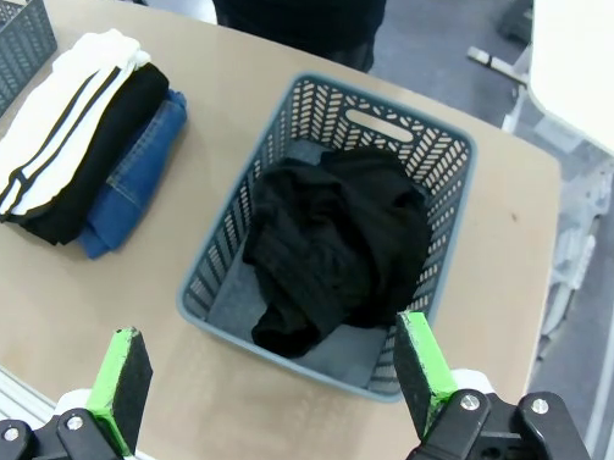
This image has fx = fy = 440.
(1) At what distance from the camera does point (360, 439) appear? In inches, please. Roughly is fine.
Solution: Close to 18 inches.
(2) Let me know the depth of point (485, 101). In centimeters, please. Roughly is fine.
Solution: Close to 180 centimeters.
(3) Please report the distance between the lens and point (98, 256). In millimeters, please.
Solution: Its depth is about 502 millimeters.
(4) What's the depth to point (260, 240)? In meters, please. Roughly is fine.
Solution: Roughly 0.40 meters.
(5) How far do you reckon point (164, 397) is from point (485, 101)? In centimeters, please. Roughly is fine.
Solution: I get 181 centimeters.
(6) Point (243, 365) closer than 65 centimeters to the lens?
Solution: yes
